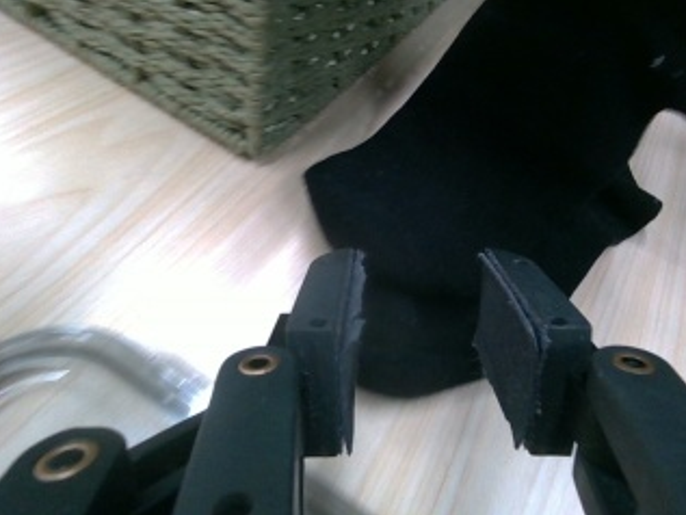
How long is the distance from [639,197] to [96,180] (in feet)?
0.747

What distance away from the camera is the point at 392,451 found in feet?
0.453

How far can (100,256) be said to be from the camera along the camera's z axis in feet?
0.511

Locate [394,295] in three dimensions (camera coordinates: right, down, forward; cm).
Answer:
(1.9, 1.3, 16.6)

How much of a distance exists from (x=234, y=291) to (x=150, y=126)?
0.081m

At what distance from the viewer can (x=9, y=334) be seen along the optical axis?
13.8cm

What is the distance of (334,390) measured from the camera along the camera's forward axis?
0.071 meters

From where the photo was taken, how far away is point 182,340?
0.477 ft

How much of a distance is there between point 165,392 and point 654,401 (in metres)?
0.119

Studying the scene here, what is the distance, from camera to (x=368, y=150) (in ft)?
0.668

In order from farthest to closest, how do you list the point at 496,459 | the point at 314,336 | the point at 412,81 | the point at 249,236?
the point at 412,81, the point at 249,236, the point at 496,459, the point at 314,336

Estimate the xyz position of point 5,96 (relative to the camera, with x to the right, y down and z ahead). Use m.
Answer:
(-0.127, -0.061, 0.186)

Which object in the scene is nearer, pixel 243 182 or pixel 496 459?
pixel 496 459

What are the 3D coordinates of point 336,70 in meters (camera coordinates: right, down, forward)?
(-0.002, -0.082, 0.205)

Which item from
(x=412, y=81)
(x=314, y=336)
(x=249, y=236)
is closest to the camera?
(x=314, y=336)

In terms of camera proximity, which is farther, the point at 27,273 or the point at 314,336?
the point at 27,273

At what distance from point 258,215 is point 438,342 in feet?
0.261

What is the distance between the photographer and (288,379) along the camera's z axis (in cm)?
6.6

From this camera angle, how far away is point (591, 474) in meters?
0.064

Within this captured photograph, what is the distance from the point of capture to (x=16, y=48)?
20.0 cm

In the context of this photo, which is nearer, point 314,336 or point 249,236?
point 314,336

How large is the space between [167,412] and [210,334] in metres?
0.026
